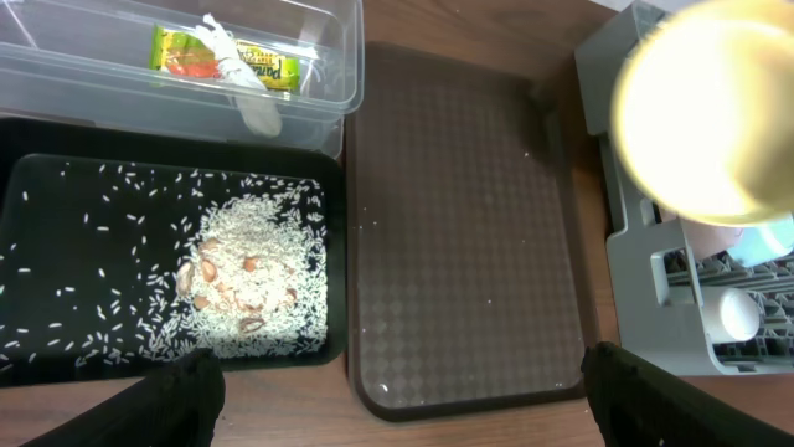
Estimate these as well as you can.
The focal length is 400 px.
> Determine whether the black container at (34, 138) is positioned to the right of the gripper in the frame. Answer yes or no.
No
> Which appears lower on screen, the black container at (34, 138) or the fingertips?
The fingertips are lower in the 2D image.
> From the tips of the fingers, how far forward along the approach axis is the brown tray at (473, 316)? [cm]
Something like 27 centimetres.
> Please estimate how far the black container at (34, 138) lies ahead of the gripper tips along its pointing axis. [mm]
The black container at (34, 138) is 233 millimetres ahead.
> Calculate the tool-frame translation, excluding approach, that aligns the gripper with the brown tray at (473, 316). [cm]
It's 8 centimetres to the right and 20 centimetres down.
